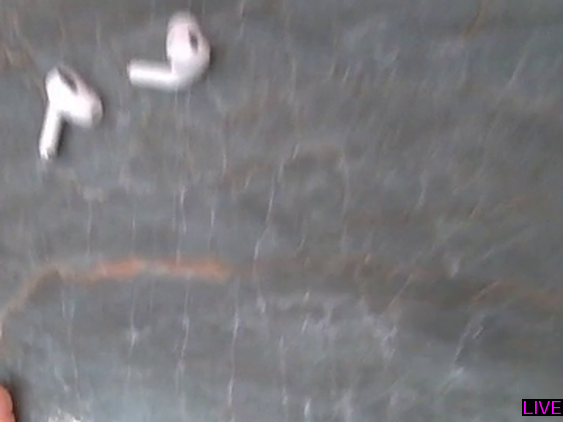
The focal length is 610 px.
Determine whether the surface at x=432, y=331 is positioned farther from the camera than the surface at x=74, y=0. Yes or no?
No
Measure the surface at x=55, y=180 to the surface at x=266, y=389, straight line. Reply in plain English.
Approximately 116 millimetres.
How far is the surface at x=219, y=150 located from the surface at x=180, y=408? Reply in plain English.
92 millimetres or so.
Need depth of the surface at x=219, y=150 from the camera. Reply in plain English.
About 220 millimetres.
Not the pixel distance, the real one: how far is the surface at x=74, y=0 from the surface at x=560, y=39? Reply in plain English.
I'd say 177 millimetres.
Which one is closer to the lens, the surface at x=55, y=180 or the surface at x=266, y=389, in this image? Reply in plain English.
The surface at x=266, y=389, it seems.
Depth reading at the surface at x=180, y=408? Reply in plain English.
Around 208 millimetres.
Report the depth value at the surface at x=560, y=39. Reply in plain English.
197 millimetres, roughly.
